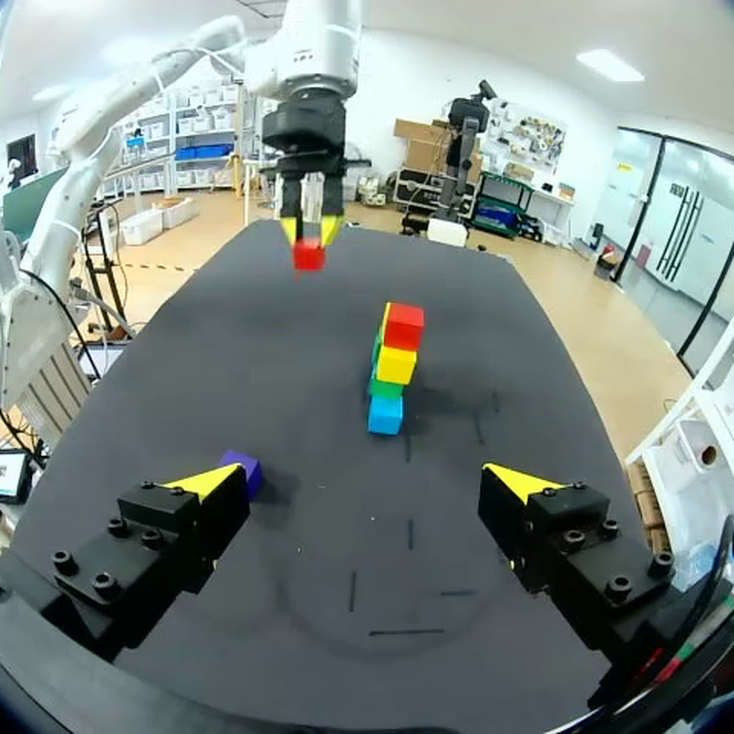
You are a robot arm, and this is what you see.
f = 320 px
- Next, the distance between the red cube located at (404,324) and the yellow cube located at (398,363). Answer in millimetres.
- Approximately 36 millimetres.
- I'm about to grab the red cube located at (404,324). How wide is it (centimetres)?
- Close to 3.3 centimetres.
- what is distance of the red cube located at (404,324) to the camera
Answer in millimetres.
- 273 millimetres from the camera.
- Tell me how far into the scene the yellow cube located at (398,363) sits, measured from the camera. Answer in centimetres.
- I'd say 28.8 centimetres.
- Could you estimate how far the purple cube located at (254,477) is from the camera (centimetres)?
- Maybe 24.0 centimetres.
